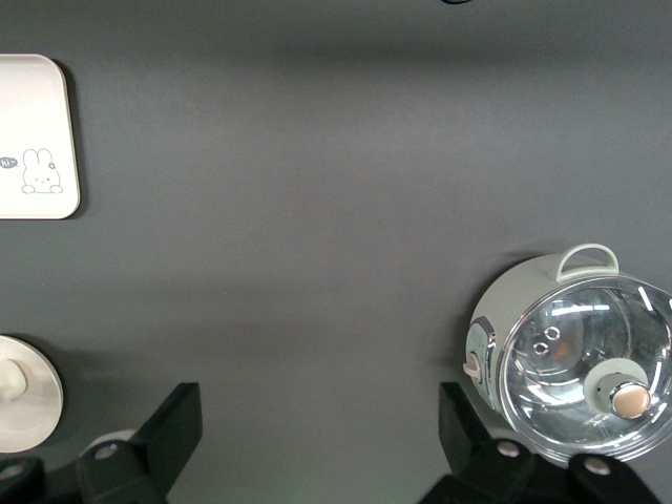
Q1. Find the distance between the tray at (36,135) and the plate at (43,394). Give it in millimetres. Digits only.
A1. 394

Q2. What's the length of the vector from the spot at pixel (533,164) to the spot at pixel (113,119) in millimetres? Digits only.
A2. 587

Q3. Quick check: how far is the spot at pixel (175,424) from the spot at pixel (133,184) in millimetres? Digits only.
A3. 531

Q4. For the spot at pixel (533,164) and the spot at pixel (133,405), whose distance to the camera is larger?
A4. spot at pixel (133,405)

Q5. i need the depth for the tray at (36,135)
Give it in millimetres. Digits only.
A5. 564

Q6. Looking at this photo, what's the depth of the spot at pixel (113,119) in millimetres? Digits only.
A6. 561

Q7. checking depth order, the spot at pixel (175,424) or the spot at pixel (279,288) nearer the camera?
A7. spot at pixel (175,424)

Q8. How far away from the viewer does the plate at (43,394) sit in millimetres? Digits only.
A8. 631

